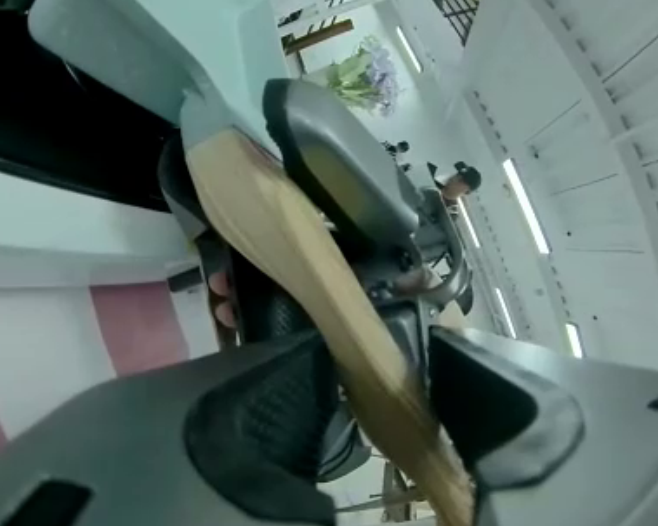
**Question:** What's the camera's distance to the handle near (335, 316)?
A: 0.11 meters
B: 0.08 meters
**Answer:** A: 0.11 meters

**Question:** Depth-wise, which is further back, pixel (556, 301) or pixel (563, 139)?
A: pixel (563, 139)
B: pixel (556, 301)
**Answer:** B: pixel (556, 301)

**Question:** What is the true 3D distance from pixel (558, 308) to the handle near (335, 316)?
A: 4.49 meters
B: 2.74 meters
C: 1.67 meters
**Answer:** A: 4.49 meters

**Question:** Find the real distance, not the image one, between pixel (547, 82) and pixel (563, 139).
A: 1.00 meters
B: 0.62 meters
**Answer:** B: 0.62 meters

